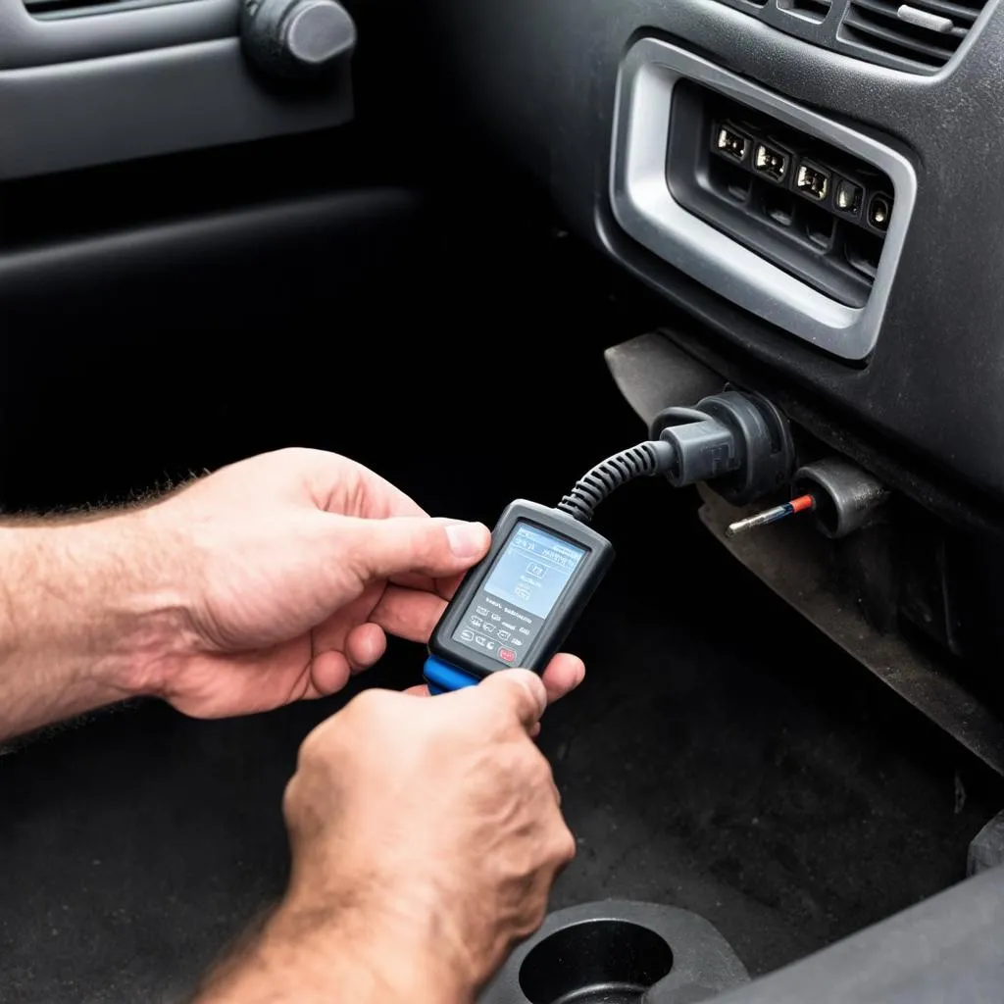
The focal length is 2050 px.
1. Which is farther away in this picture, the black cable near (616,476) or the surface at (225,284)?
I think the surface at (225,284).
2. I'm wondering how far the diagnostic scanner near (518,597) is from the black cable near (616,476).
Estimated: 3.1in.
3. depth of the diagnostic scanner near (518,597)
Approximately 32.3in.
